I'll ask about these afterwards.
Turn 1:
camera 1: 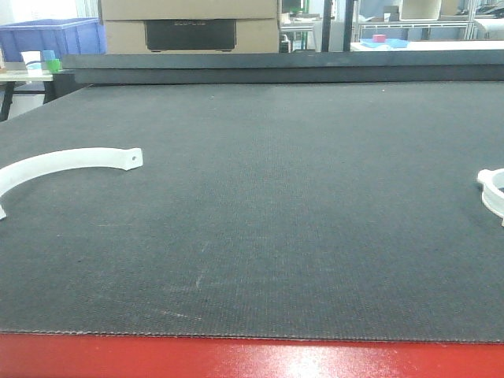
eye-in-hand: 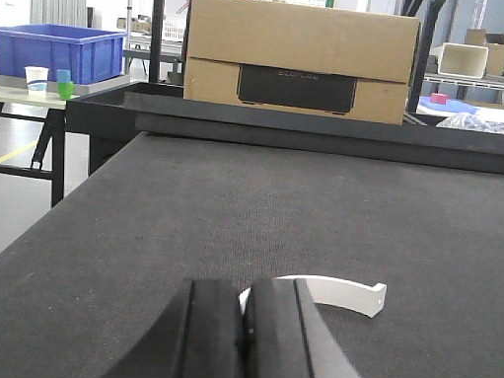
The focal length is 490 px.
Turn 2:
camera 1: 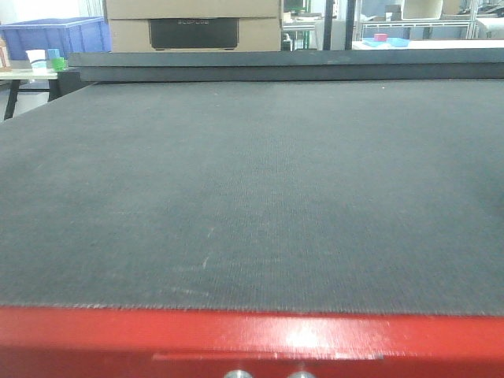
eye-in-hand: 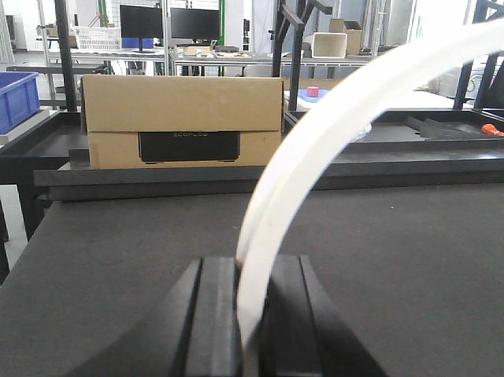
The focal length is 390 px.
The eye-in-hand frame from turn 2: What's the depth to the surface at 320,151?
87 mm or so.

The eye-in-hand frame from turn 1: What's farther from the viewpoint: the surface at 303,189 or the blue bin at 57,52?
The farther one is the blue bin at 57,52.

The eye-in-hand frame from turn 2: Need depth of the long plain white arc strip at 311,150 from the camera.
Somewhere near 87 mm.

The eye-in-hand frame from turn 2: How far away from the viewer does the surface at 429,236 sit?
Maybe 802 mm.

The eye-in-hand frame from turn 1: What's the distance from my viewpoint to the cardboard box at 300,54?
Its depth is about 954 mm.

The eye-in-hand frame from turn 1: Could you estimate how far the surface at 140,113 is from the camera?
I'd estimate 967 mm.

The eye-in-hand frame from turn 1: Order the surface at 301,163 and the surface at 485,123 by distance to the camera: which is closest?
It looks like the surface at 301,163 is nearer.

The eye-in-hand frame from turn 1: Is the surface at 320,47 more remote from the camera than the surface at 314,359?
Yes.

